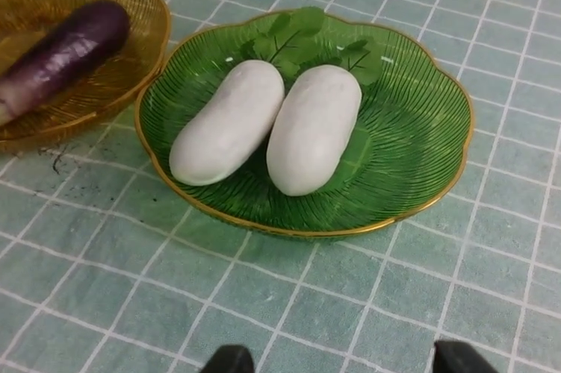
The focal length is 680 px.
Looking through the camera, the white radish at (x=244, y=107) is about 49.1 cm away.
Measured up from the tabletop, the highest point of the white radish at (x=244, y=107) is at 5.5 cm.
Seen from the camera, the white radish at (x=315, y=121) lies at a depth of 48.7 cm.
